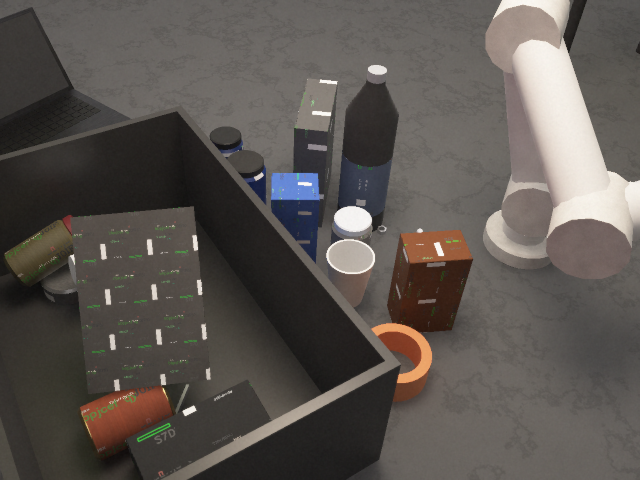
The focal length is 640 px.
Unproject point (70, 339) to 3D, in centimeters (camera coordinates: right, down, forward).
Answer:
(-38.2, 15.2, 97.1)

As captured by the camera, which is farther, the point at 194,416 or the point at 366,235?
the point at 366,235

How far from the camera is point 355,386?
0.681 metres

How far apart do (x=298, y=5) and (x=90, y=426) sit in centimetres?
143.9

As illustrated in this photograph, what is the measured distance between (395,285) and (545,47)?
40.2 centimetres

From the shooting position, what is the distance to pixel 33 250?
0.967 m

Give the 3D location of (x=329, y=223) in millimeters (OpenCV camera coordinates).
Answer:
(18, -31, 1192)

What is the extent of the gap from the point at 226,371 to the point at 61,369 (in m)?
0.241

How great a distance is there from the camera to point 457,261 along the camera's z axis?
0.906 m

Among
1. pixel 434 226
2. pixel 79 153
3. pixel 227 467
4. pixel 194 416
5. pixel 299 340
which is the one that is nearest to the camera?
pixel 227 467

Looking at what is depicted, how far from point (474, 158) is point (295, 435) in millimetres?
868

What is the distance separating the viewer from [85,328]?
817mm

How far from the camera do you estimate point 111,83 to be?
4.964ft

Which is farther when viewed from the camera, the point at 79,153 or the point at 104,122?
the point at 104,122

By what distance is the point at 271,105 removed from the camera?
147.6cm

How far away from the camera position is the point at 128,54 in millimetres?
1617

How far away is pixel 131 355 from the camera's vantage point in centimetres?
82.4
